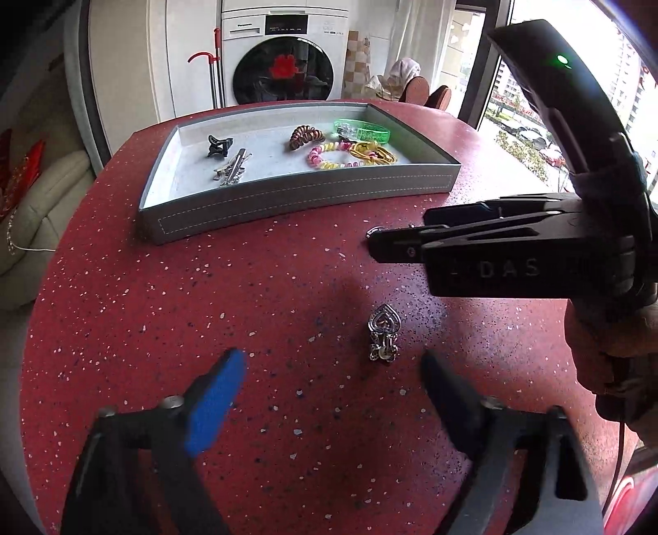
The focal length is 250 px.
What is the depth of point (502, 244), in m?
0.07
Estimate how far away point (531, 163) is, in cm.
282.1
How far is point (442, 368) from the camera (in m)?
0.09
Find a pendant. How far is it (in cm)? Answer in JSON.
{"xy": [382, 333], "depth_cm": 13.5}
